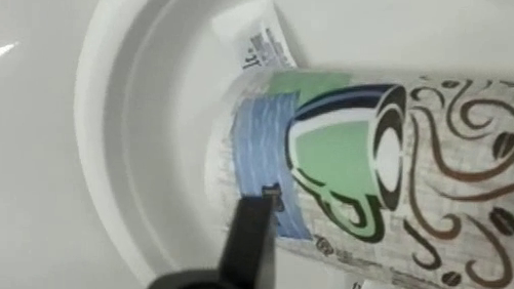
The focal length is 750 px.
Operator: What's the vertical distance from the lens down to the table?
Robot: approximately 253 mm
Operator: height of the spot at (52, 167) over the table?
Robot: approximately 0 mm
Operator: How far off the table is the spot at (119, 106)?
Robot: approximately 17 mm
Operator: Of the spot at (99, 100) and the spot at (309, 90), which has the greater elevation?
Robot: the spot at (309, 90)
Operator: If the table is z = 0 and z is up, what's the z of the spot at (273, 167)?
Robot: approximately 64 mm
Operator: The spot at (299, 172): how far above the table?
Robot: approximately 66 mm
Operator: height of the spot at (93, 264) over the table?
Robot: approximately 0 mm
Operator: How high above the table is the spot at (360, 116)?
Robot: approximately 57 mm
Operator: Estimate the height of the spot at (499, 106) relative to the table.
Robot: approximately 54 mm
